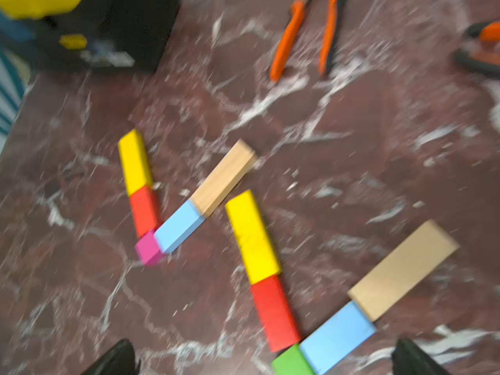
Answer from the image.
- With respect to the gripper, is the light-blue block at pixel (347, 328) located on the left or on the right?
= right
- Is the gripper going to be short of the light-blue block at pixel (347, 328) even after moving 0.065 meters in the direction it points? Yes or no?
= yes
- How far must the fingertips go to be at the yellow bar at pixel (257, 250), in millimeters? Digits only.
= 179
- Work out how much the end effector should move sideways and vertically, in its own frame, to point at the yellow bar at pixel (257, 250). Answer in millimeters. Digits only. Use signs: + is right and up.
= (-8, -77)
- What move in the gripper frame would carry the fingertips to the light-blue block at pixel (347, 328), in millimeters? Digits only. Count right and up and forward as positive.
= (73, -106, 96)
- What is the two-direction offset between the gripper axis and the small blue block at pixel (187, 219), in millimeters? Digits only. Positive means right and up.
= (-93, -70)
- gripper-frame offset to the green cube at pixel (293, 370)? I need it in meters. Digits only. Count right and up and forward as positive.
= (0.026, -0.142, 0.084)
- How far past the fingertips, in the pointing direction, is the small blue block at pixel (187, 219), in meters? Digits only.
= 0.209
